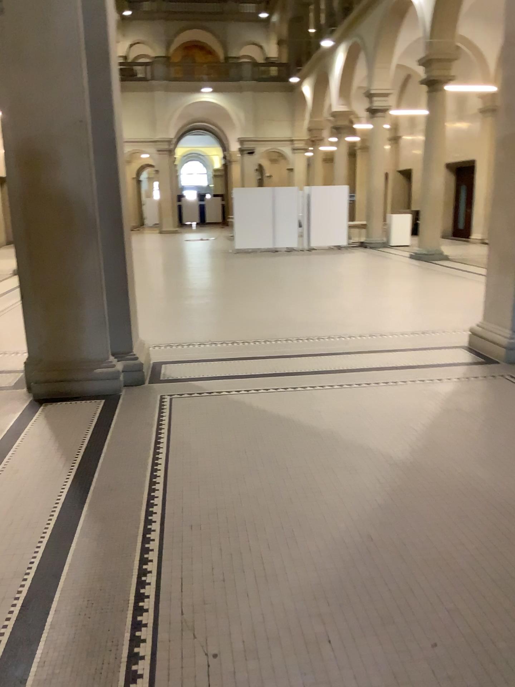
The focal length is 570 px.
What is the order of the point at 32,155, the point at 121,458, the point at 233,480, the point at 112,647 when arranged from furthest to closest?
1. the point at 32,155
2. the point at 121,458
3. the point at 233,480
4. the point at 112,647

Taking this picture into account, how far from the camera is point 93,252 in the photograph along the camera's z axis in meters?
4.68

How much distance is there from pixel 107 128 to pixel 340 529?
359 cm

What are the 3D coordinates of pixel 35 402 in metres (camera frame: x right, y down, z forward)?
(-1.75, 0.52, 4.48)

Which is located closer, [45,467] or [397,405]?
[45,467]

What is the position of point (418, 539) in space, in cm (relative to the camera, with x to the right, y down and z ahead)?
(75, 94, 261)

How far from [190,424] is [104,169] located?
2214mm

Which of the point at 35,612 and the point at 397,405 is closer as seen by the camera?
the point at 35,612

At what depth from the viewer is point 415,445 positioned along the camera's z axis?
3.61 metres

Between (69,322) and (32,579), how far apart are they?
263 cm

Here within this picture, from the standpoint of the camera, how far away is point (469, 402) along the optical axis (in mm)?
4340

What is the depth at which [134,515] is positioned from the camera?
113 inches

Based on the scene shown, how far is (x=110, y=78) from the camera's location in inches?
180

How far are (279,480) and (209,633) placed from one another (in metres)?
1.19

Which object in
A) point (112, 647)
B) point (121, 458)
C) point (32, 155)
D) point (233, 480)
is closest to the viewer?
point (112, 647)

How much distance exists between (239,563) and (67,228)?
10.1 feet

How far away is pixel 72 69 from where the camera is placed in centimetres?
429

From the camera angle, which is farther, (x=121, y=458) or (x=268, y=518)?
(x=121, y=458)

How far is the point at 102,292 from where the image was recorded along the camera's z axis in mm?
4785

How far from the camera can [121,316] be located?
489cm

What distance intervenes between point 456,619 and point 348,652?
45 cm

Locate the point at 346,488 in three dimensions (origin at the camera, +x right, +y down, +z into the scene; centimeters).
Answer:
(49, 83, 309)

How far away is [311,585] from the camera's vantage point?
2.32 metres
